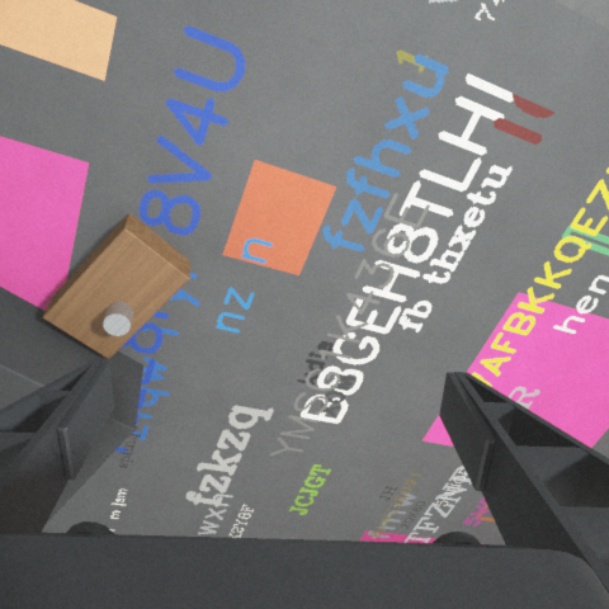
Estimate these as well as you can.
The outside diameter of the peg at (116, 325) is 0.013 m.
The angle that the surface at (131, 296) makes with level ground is 1°.
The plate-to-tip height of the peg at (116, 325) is 0.012 m.
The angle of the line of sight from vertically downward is 33°.
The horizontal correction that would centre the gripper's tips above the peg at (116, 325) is 0.083 m.
